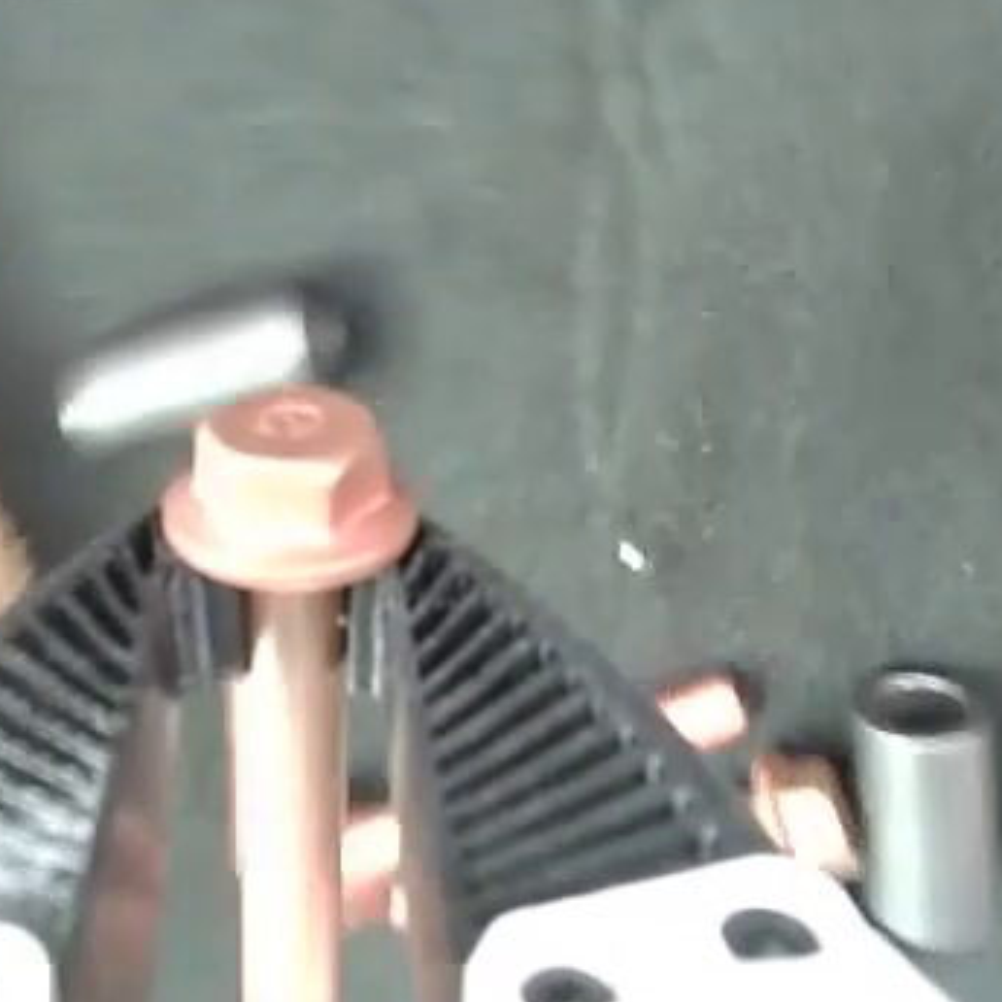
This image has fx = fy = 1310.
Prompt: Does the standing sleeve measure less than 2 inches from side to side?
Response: Yes

